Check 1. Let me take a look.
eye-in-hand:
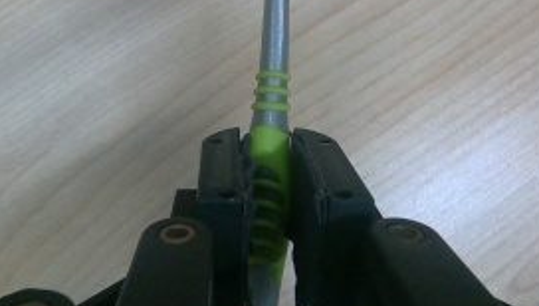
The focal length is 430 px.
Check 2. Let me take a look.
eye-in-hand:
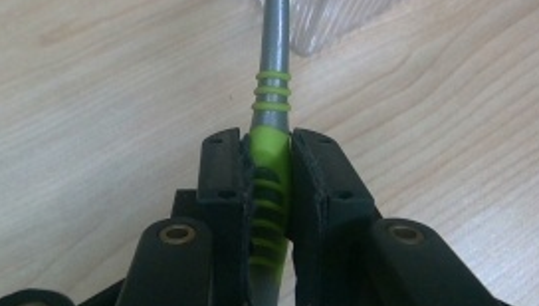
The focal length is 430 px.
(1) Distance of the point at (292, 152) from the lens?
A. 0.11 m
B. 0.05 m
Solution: A. 0.11 m
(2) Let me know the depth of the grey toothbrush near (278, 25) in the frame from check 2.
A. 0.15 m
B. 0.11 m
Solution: B. 0.11 m
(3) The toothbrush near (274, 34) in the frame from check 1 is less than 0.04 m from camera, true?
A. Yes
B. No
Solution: B. No
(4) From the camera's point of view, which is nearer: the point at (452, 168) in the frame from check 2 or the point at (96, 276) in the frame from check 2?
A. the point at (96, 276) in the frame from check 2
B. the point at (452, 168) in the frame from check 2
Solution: A. the point at (96, 276) in the frame from check 2
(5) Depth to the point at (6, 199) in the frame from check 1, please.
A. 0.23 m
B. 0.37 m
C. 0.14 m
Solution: C. 0.14 m
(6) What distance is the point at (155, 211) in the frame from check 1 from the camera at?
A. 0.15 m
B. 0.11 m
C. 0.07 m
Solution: A. 0.15 m
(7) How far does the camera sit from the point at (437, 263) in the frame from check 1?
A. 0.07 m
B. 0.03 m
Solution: A. 0.07 m
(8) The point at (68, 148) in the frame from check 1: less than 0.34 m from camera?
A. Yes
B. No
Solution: A. Yes
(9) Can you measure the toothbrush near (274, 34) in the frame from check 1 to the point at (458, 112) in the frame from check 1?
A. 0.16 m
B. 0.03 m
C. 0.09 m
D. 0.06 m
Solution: C. 0.09 m
